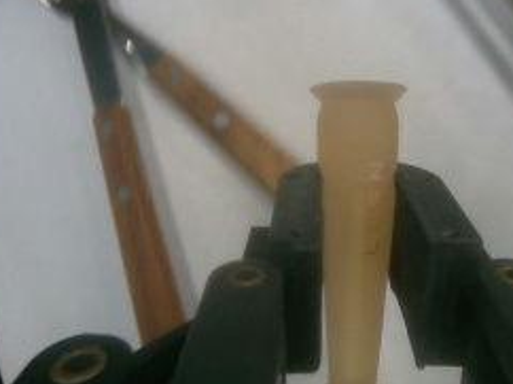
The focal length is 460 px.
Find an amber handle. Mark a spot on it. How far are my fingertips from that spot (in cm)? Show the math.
Where the fingertips would meet: pixel (351, 196), depth: about 11.2 cm
Amber handle: pixel (157, 312), depth: about 15.6 cm
Ahead = object depth - fingertip depth = 15.6 - 11.2 = 4.4 cm
Right of the fingertips: about -6.2 cm
Down from the fingertips: about 4.2 cm
Total distance = sqrt(ahead^2 + right^2 + down^2) = sqrt(4.4^2 + (-6.2)^2 + 4.2^2) = 8.7 cm
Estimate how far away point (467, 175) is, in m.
0.179
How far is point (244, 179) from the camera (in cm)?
17.9
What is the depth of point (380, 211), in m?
0.080
